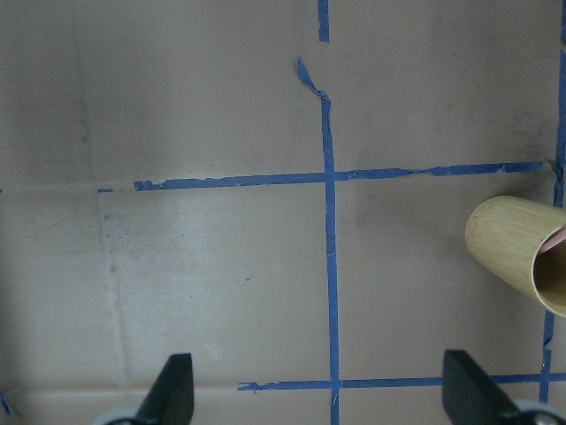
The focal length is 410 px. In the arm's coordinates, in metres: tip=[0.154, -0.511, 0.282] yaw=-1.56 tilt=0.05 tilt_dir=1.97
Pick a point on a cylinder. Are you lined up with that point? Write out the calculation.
Cylinder: at (523, 262)
Spot straight below the gripper: (308, 237)
Gap right in the picture ≈ 0.166 m
Gap up in the picture ≈ -0.001 m
Picture right, in the arm's axes = (cos(yaw), sin(yaw)) = (cos(-1.56), sin(-1.56)) = (0.011, -1.000)
Picture up, in the arm's axes = (-sin(yaw), cos(yaw)) = (1.000, 0.011)
Move = gap right * picture right + gap up * picture up = 0.166 * (0.011, -1.000) + (-0.001) * (1.000, 0.011) = (0.001, -0.166) m
Target = tip + move = (0.154, -0.511) + (0.001, -0.166) = (0.155, -0.677) m
Distance to move = sqrt(0.001^2 + (-0.166)^2) = 0.166 m
Lined up (within 0.02 m)? 0.166 >= 0.02, so no
